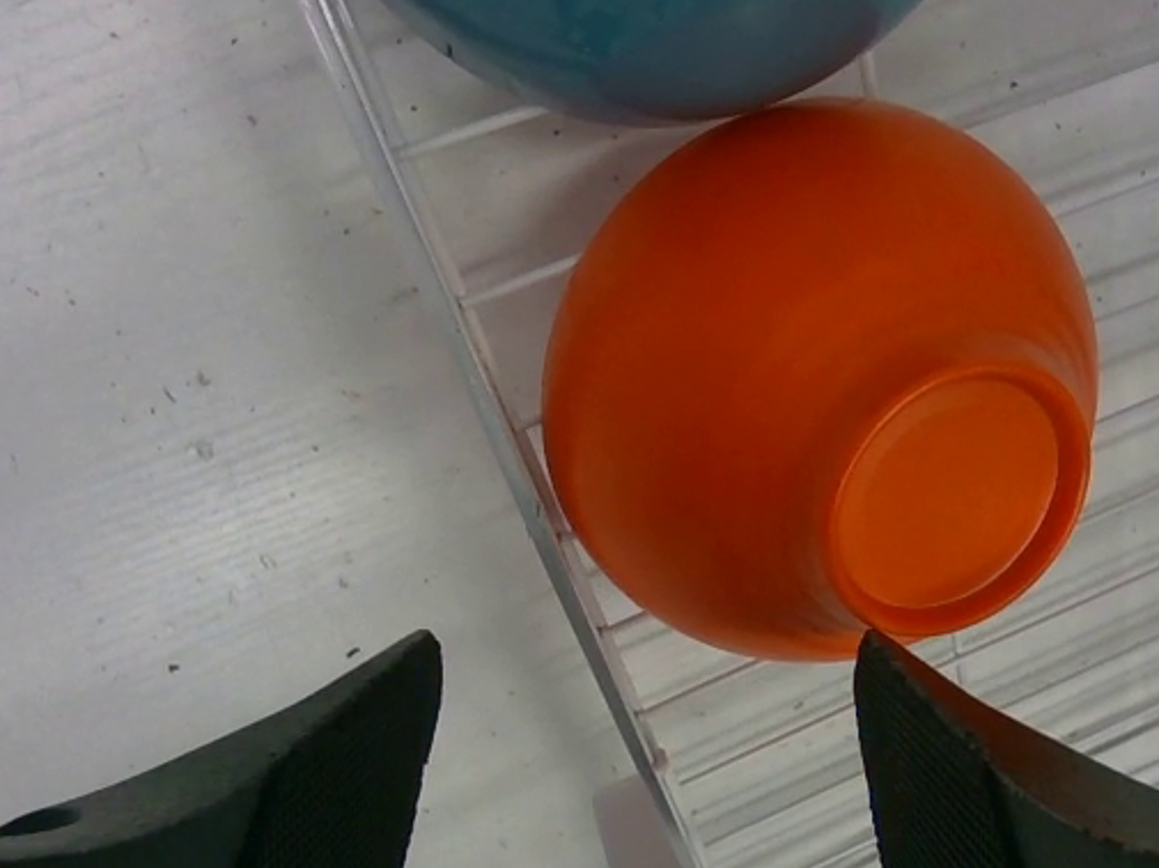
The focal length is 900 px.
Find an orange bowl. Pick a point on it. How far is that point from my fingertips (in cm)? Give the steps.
Where the fingertips would meet: at (637, 688), depth ≈ 14.8 cm
Orange bowl: at (822, 359), depth ≈ 13.2 cm
Ahead = object depth − fingertip depth = 13.2 − 14.8 = -1.6 cm
Right of the fingertips ≈ 2.8 cm
Down from the fingertips ≈ -5.1 cm
Distance = √(ahead² + right² + down²) = √((-1.6)² + 2.8² + (-5.1)²) = 6.0 cm
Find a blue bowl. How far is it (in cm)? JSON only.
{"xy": [618, 51], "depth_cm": 12.0}
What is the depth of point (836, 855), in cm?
32.7
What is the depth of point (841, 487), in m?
0.132
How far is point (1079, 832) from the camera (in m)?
0.068
